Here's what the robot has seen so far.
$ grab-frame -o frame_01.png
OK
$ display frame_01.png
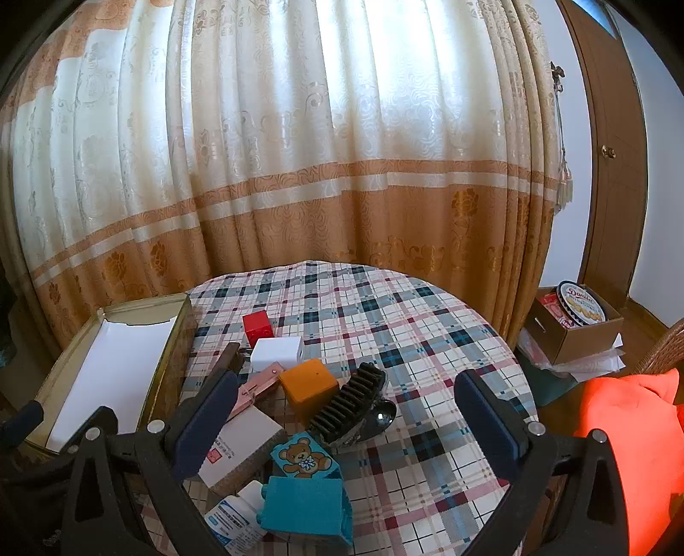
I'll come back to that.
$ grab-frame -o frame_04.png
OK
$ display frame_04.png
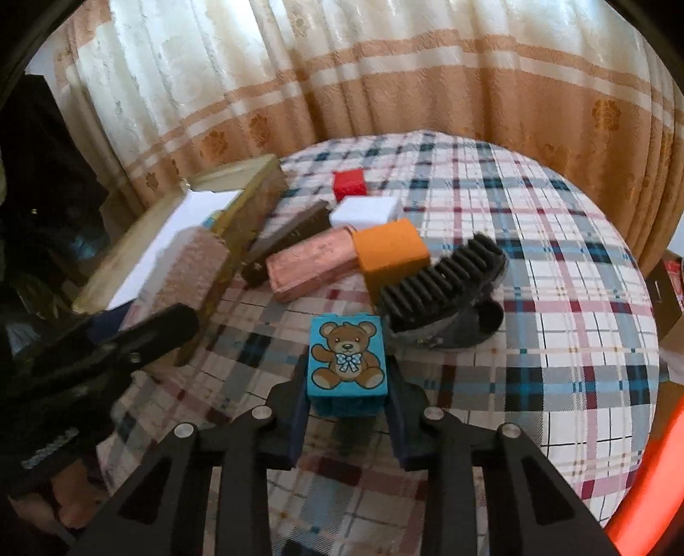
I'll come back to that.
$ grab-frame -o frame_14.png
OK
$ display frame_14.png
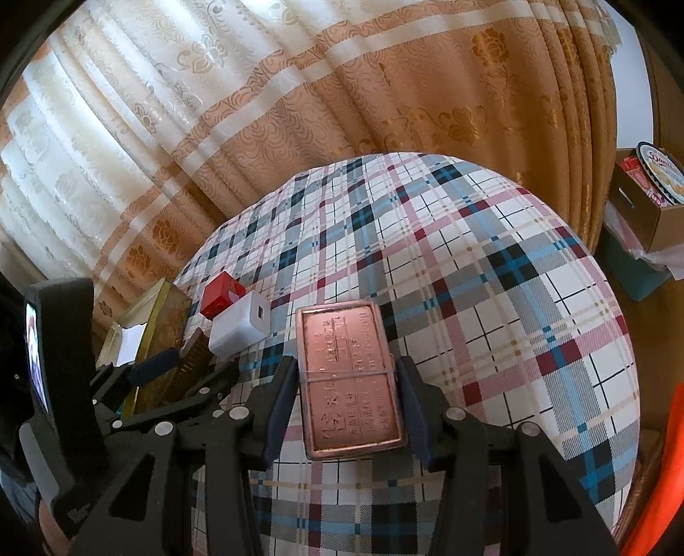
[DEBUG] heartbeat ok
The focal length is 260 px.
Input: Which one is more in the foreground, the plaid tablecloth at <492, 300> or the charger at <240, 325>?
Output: the plaid tablecloth
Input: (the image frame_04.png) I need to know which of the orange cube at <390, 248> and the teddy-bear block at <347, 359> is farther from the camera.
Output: the orange cube
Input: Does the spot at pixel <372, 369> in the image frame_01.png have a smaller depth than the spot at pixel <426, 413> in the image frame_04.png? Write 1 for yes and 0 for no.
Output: 0
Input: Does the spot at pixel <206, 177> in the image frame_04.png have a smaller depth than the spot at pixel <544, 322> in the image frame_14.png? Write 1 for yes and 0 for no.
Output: 0
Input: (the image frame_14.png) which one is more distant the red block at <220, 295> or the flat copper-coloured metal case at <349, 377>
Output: the red block
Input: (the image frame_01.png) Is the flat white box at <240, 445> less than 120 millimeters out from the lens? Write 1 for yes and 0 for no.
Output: 0
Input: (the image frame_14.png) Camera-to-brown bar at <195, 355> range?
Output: 199 millimeters
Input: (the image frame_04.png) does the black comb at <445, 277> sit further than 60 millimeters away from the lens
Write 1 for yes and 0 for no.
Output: 1
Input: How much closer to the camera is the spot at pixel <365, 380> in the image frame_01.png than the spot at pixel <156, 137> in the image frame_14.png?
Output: 141 millimeters
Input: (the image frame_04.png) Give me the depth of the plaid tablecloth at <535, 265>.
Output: 147 millimeters
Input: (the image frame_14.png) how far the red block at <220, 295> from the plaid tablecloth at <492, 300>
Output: 205 millimeters
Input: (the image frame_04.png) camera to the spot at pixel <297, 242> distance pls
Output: 217 millimeters
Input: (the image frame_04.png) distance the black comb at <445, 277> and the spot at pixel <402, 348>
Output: 48 millimeters
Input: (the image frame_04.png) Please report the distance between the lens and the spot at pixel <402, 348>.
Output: 142 millimeters
